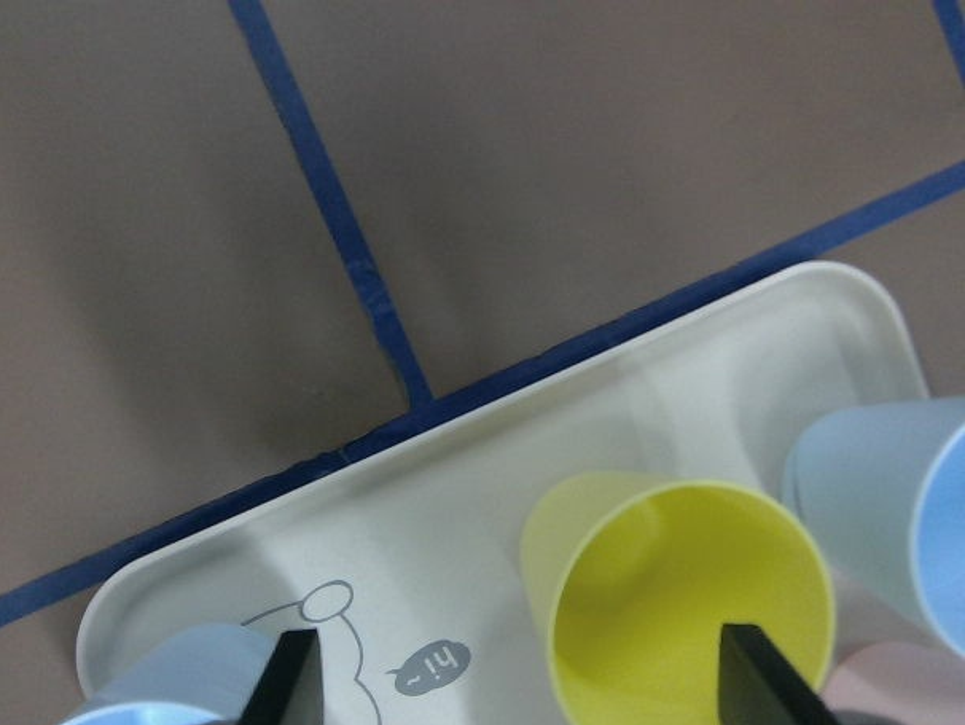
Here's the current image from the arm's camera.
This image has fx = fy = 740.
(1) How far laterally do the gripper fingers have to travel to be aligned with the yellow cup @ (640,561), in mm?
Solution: right 54
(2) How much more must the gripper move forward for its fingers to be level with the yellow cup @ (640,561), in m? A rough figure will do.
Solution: 0.11
